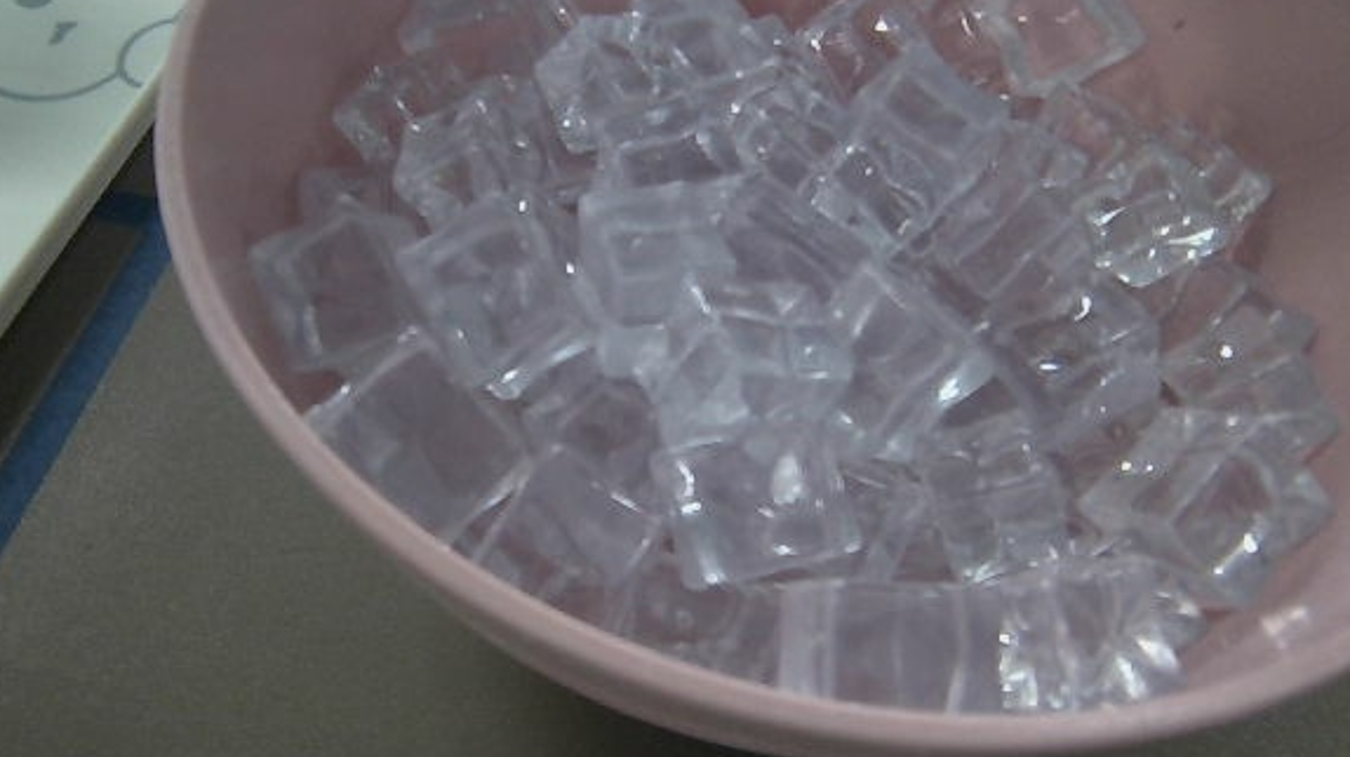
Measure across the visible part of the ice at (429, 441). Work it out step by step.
True size: about 2.5 cm
Endpoints: (363, 375), (493, 504)
Apparent size = sqrt((493 - 363)^2 + (504 - 375)^2) = 183 px
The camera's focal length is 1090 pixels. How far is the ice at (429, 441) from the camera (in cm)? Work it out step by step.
Distance from the camera = focal length * true size / apparent size = 1090 * 2.5 / 183 = 14.9 cm
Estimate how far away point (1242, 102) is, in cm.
21.0
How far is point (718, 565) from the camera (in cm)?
15.2
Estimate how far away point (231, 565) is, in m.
0.215
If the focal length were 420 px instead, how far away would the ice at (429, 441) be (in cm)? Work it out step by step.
Distance from the camera = focal length * true size / apparent size = 420 * 2.5 / 183 = 5.7 cm
